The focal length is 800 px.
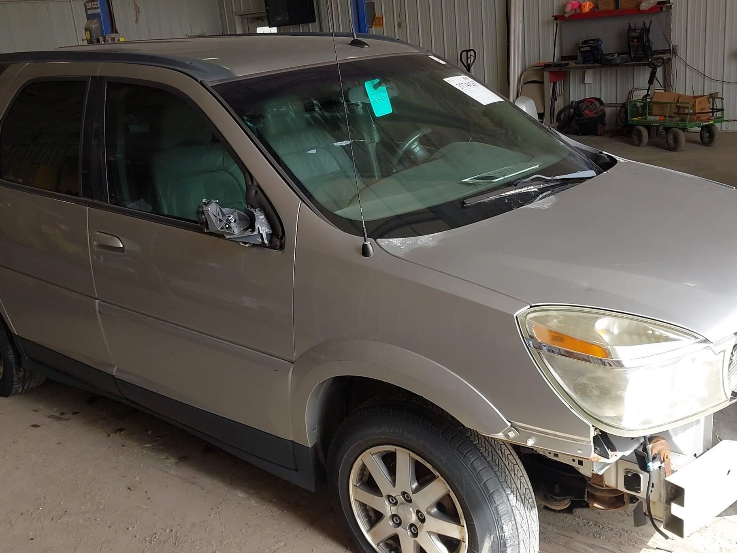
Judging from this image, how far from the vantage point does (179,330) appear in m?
2.81

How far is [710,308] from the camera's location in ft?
6.66

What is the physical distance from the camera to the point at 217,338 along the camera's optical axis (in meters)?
2.69

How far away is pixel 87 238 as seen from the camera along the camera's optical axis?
3.03 metres

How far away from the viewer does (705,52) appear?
1112 centimetres

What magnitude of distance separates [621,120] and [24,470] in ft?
32.8

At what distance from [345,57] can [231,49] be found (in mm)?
426

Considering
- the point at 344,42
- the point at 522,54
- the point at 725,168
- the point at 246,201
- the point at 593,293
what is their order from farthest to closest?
the point at 522,54
the point at 725,168
the point at 344,42
the point at 246,201
the point at 593,293

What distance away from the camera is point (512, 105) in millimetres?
3366

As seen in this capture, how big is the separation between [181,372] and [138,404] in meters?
0.44

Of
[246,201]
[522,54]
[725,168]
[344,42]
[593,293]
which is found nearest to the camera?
[593,293]

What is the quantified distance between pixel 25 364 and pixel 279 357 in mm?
1907

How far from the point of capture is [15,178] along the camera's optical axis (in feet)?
11.1

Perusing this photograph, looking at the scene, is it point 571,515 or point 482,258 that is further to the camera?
point 571,515

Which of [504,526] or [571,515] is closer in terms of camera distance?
[504,526]

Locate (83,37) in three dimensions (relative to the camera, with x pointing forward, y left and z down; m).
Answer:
(13.54, 4.79, -4.01)

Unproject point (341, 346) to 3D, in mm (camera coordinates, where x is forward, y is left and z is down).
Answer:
(2316, 77, 206)

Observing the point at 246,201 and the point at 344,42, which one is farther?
the point at 344,42

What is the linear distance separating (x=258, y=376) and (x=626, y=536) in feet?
4.47

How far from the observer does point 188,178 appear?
2.73m

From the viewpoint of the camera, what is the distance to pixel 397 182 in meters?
2.59

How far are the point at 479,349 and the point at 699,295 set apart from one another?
0.59 meters

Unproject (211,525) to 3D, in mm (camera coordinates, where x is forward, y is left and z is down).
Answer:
(2965, 589, 935)
